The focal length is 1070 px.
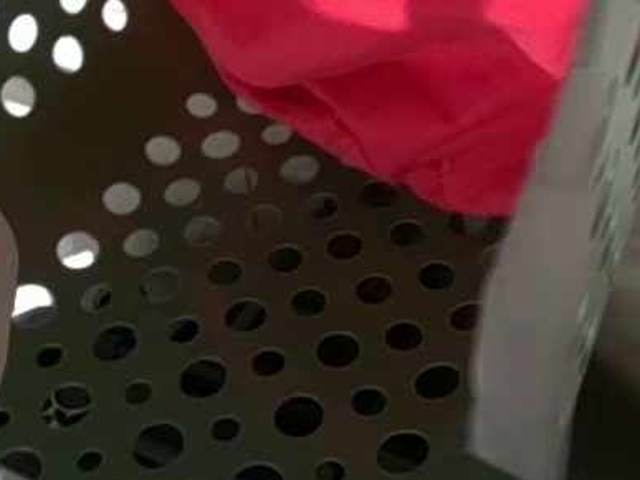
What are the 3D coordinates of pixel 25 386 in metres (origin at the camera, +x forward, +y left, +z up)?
(0.388, 0.108, -0.054)

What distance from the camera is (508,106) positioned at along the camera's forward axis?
0.338m

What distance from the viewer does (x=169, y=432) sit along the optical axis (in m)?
0.376

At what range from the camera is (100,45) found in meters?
0.459

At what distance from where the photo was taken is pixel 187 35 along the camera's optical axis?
0.484m

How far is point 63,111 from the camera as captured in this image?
446mm

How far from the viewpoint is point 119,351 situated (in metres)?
0.408

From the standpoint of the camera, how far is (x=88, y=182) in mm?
445

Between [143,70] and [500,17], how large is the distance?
21.3 cm

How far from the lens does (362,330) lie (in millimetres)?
393

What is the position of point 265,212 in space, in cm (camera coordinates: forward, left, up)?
(44.1, 2.3, 1.1)

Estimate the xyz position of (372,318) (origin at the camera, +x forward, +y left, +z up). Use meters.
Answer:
(0.396, -0.019, -0.030)

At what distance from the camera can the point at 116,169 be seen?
1.481ft
